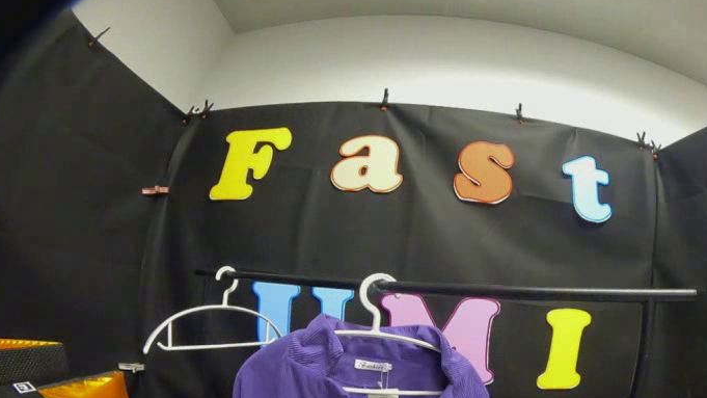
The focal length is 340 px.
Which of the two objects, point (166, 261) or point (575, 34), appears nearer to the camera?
point (166, 261)

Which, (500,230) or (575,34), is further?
(575,34)

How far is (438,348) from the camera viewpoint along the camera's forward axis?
414mm

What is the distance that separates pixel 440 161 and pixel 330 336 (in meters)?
0.800

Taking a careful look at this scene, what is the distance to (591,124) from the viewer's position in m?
1.067

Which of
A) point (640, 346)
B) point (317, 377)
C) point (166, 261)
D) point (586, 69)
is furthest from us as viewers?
point (586, 69)

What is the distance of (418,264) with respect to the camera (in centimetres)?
91.0

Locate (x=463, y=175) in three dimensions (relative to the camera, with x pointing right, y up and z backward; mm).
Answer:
(339, 93, -1005)

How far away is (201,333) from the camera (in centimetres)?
95.9

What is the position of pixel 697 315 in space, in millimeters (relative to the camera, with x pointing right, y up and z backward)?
(999, -329, -520)

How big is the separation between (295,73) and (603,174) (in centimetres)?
166.2

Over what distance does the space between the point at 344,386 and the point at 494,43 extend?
2.150m

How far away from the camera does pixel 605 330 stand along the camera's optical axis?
0.727 meters

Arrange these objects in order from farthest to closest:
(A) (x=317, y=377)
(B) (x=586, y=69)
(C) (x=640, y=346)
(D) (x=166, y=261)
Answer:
(B) (x=586, y=69) > (D) (x=166, y=261) > (C) (x=640, y=346) > (A) (x=317, y=377)

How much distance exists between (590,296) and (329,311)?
0.740 meters

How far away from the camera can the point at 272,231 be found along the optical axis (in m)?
1.018

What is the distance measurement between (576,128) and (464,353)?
3.325 ft

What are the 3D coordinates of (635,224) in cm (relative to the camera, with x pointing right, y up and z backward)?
(95.1, -4.6, -83.6)

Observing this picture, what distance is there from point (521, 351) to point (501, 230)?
421 millimetres

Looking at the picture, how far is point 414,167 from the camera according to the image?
3.412 feet

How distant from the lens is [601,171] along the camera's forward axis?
0.936 metres

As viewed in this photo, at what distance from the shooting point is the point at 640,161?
0.935m

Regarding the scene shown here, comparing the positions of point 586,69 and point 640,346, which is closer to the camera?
point 640,346
